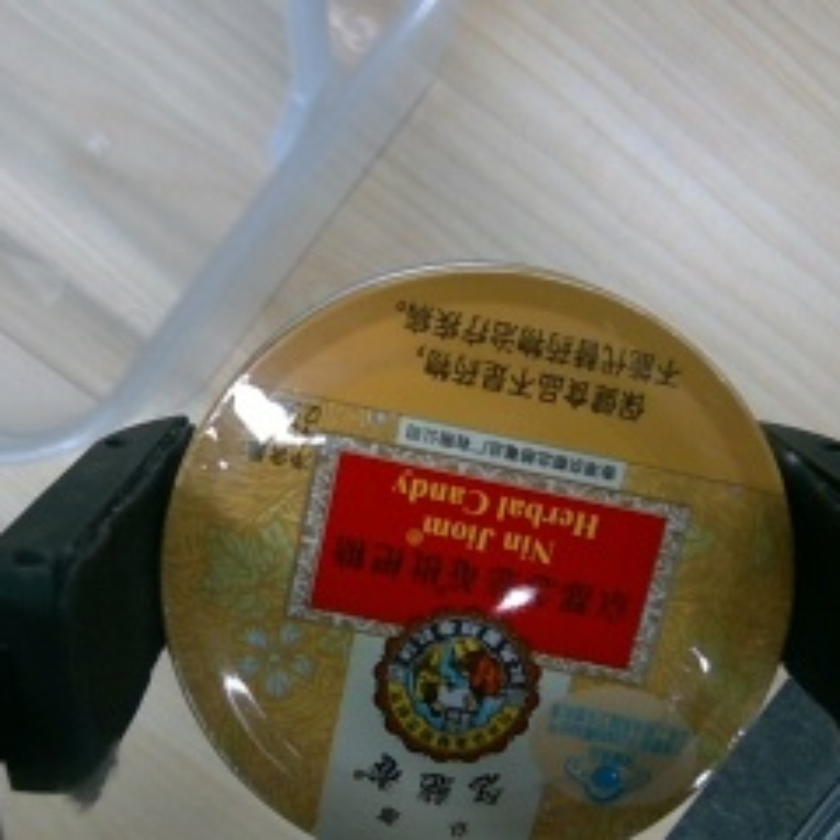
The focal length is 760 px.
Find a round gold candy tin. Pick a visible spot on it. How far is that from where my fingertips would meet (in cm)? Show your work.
Where the fingertips would meet: pixel (458, 463), depth ~ 11.2 cm
Round gold candy tin: pixel (477, 544), depth ~ 7.1 cm
Forward = object depth - fingertip depth = 7.1 - 11.2 = -4.1 cm
Right of the fingertips ~ -0.1 cm
Down from the fingertips ~ 0.5 cm
Distance = sqrt(forward**2 + right**2 + down**2) = sqrt((-4.1)**2 + (-0.1)**2 + 0.5**2) = 4.1 cm
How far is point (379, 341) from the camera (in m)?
0.07
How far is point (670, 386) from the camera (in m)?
0.07
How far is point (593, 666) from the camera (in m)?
0.07
